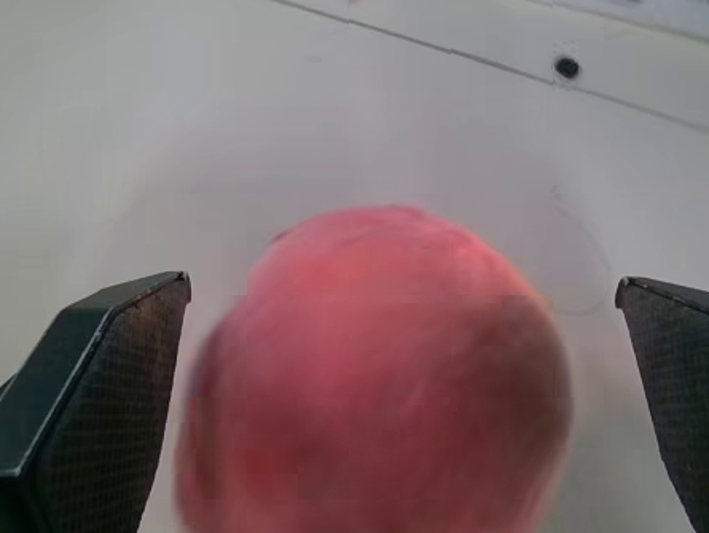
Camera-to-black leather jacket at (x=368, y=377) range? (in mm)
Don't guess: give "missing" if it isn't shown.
missing

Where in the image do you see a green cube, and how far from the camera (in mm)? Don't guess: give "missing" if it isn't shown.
missing

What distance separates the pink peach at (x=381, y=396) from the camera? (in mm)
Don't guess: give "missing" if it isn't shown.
About 80 mm.

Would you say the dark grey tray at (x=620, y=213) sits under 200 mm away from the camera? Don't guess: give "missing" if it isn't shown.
missing

